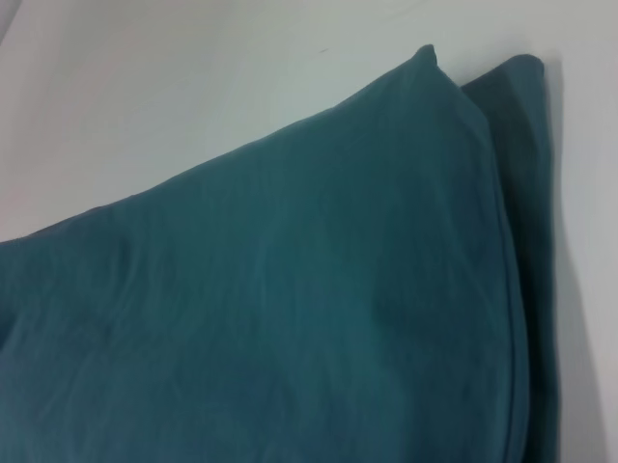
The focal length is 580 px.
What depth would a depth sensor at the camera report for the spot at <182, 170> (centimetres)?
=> 43.5 cm
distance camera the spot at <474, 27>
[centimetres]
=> 31.9 cm
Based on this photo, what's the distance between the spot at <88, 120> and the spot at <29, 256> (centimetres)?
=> 16.1 cm
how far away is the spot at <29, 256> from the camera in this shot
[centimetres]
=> 50.5 cm
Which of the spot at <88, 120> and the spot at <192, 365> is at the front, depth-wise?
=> the spot at <192, 365>
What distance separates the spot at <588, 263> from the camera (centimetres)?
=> 22.4 cm
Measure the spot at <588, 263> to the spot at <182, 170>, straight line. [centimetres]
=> 29.7 cm
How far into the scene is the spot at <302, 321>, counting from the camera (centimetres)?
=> 28.5 cm
